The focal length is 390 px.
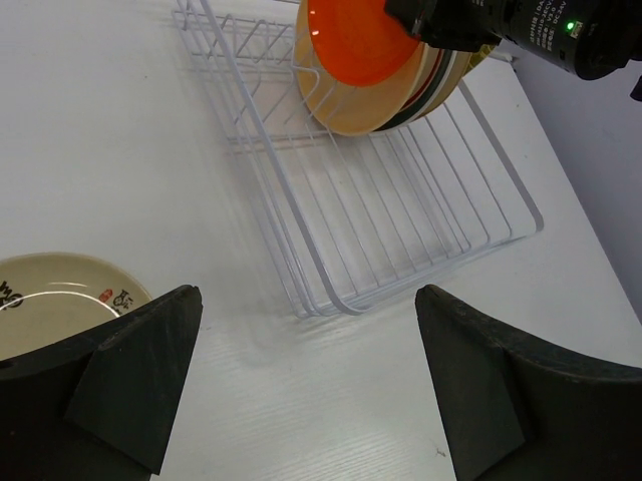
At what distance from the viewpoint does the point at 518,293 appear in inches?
21.65

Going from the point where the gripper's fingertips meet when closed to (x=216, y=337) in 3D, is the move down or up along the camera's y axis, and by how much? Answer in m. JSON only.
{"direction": "down", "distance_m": 0.061}

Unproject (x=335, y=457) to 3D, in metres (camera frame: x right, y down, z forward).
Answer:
(0.010, 0.186, 0.342)

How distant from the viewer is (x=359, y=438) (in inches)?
14.14

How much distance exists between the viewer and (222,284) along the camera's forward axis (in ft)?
1.159

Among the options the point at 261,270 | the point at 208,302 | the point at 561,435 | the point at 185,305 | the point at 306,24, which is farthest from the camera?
the point at 306,24

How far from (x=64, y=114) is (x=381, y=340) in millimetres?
368

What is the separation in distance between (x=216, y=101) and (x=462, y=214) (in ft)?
1.179

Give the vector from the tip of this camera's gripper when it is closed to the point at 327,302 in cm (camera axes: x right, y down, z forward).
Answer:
(1.0, 4.0, 24.8)

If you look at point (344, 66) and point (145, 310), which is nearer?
point (145, 310)

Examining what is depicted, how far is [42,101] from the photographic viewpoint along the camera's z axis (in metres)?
0.339

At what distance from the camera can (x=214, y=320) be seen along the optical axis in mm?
338

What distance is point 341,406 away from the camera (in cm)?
36.3

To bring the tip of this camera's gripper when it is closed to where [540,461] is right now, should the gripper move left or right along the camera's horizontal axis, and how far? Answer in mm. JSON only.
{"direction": "right", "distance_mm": 45}

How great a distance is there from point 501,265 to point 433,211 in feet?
0.424

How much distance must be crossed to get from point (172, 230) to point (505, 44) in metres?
0.852

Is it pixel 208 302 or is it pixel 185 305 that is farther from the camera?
pixel 208 302

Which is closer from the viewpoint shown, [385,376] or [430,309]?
[430,309]

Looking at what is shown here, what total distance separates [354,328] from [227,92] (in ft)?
0.970

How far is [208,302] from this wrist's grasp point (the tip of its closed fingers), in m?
0.217

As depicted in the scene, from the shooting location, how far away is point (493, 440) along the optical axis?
8.5cm

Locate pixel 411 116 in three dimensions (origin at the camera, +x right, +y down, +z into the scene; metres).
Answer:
(0.093, -0.137, 0.414)

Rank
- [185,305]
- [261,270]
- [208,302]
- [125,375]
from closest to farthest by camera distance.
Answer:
[125,375], [185,305], [208,302], [261,270]

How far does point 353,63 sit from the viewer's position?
377 millimetres

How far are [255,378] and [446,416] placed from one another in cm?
24.7

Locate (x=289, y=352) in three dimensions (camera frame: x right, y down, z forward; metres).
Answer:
(-0.032, 0.097, 0.360)

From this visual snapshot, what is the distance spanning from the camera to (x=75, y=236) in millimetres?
310
